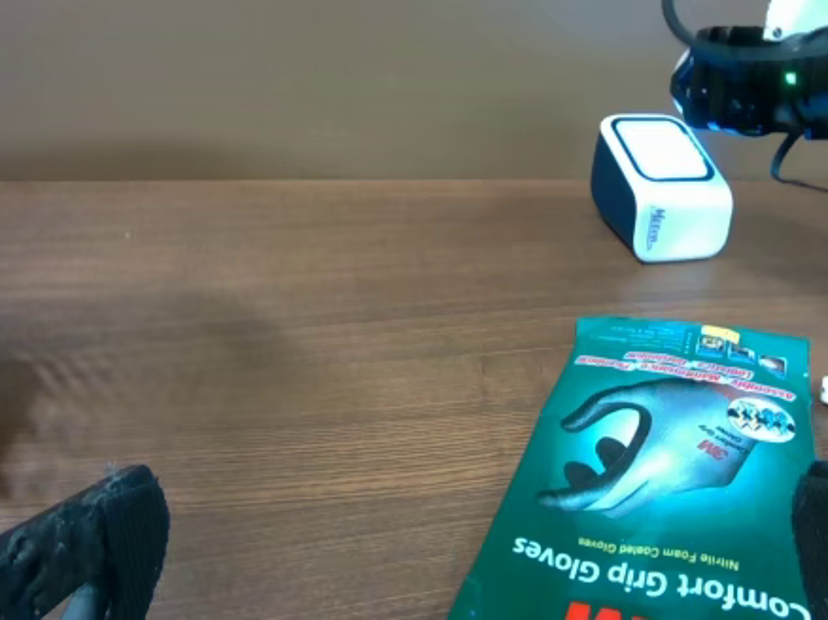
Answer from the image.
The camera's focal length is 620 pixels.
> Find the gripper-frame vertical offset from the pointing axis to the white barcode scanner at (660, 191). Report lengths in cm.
Down 7.5 centimeters
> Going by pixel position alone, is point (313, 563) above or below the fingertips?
Below
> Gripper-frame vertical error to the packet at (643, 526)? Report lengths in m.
Down 0.134 meters
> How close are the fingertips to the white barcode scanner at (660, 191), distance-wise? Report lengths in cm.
41.9 centimeters
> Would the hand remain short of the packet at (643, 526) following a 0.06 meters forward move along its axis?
Yes
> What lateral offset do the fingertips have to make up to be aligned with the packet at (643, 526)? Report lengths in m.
Right 0.067 meters
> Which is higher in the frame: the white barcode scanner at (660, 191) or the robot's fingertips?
The white barcode scanner at (660, 191)
